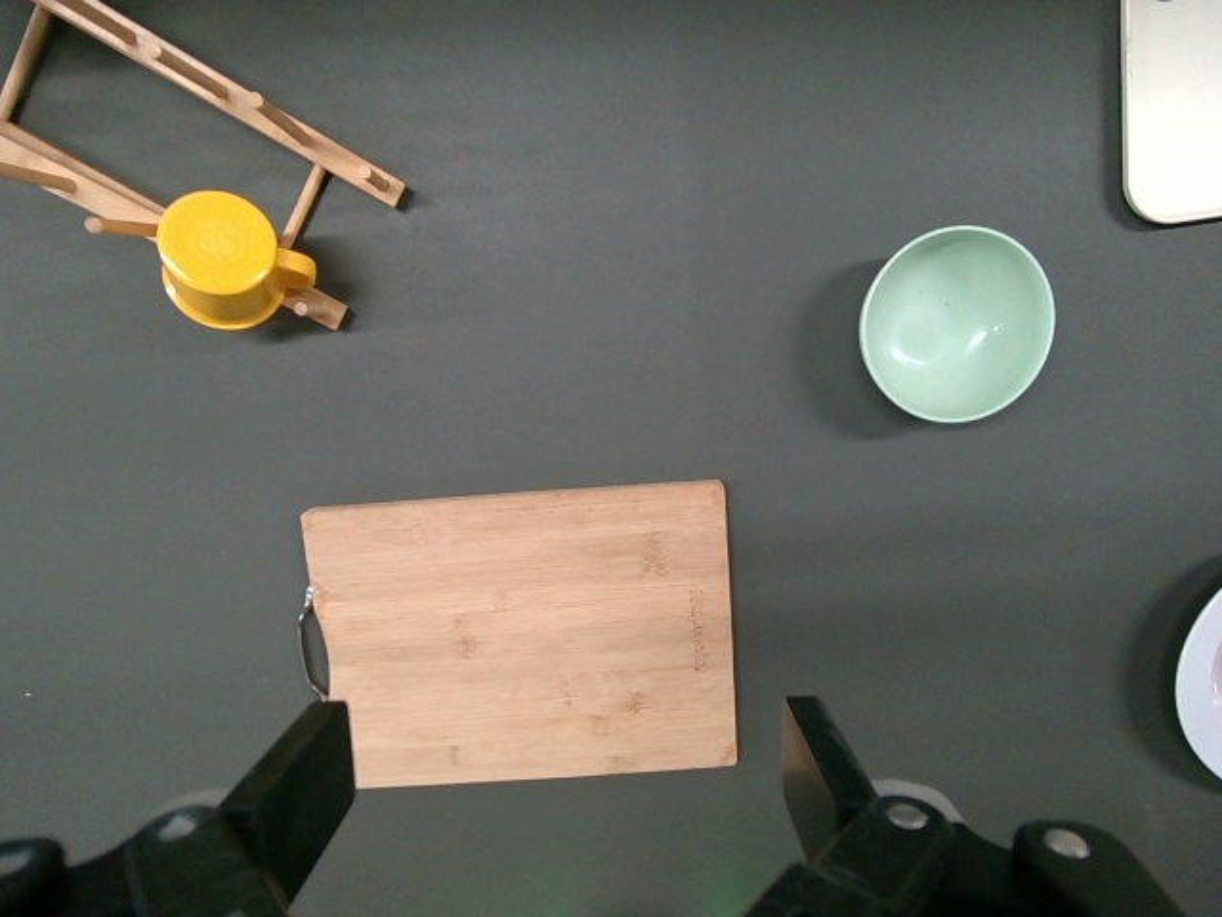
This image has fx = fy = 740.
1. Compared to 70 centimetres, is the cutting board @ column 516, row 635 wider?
No.
